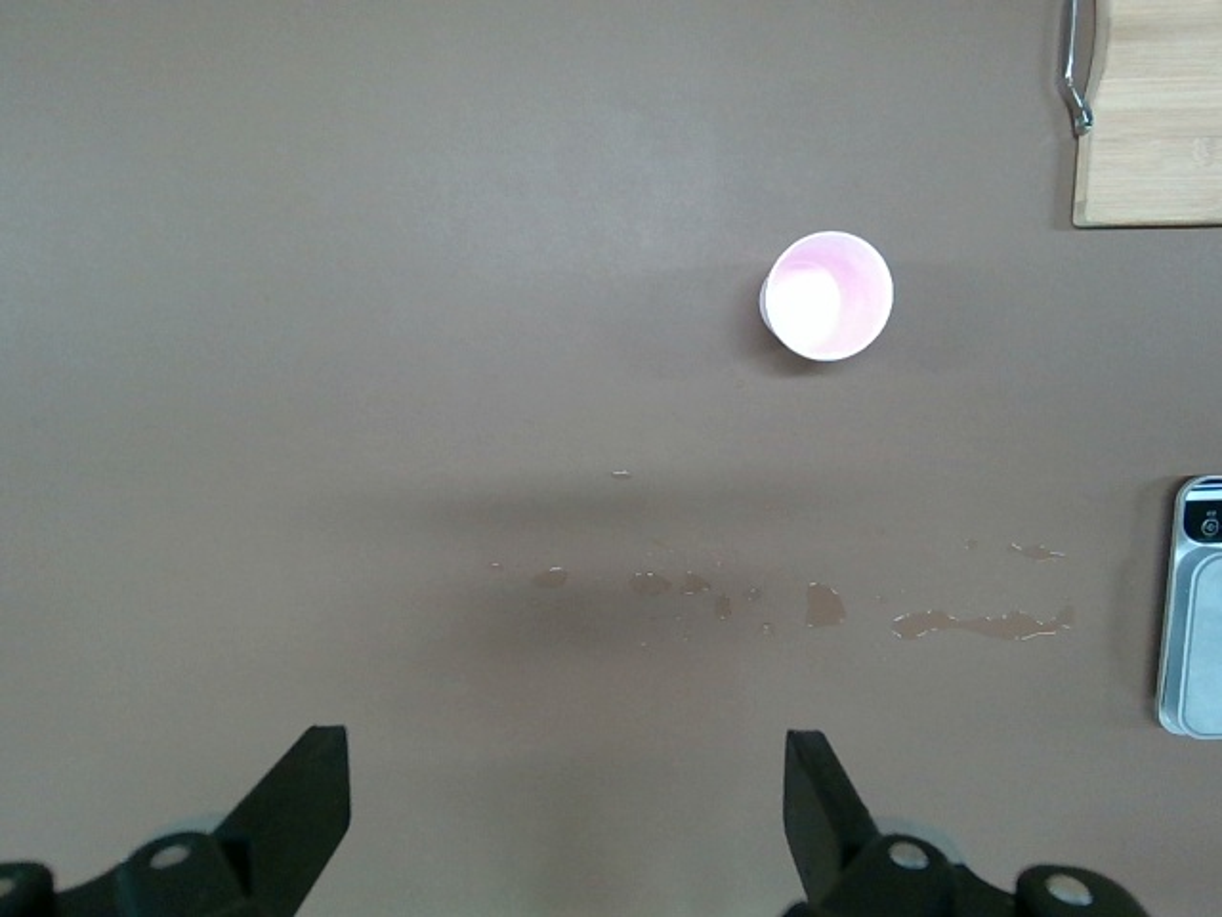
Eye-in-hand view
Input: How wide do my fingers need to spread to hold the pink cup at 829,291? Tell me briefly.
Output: Close to 8.4 cm.
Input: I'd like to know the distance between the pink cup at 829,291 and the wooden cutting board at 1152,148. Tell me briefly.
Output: roughly 23.6 cm
